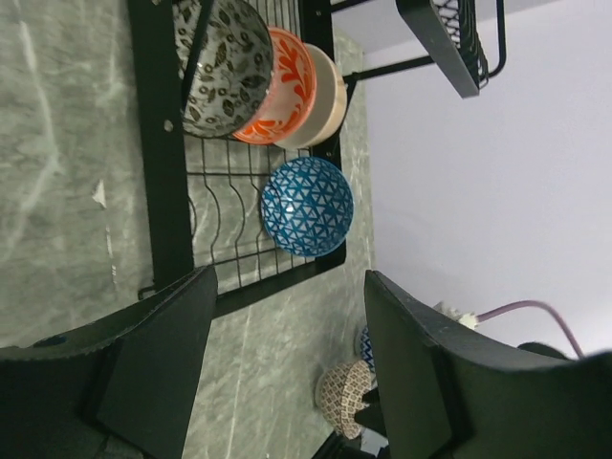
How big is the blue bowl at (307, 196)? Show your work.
Actual size ≈ 11.7 cm
Edge pixels: (307, 157), (307, 256)
Size in pixels = 256 - 157 = 99 px
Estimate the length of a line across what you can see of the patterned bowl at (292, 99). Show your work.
Actual size ≈ 10.2 cm
Edge pixels: (266, 143), (300, 41)
Size in pixels = sqrt((300 - 266)^2 + (143 - 41)^2) = 108 px
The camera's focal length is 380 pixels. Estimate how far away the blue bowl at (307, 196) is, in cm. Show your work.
Distance from the camera = focal length * actual size / size in pixels = 380 * 11.7 / 99 = 44.9 cm
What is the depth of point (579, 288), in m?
0.666
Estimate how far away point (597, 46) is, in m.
0.613
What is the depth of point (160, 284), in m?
0.305
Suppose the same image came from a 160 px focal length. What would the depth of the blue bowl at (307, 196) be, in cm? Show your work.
Distance from the camera = focal length * actual size / size in pixels = 160 * 11.7 / 99 = 18.9 cm
